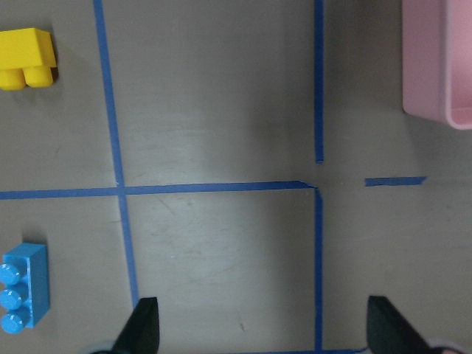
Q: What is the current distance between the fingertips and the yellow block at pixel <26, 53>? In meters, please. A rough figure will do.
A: 0.35 meters
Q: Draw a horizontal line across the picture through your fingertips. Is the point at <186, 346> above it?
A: no
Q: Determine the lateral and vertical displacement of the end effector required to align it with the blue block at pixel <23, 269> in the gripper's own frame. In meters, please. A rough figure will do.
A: left 0.27 meters / down 0.08 meters
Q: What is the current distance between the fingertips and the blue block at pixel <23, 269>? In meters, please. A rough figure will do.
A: 0.36 meters
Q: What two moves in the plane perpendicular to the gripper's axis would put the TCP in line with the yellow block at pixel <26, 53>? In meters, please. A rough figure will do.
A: left 0.23 meters / up 0.16 meters
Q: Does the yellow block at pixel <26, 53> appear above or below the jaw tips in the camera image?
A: above
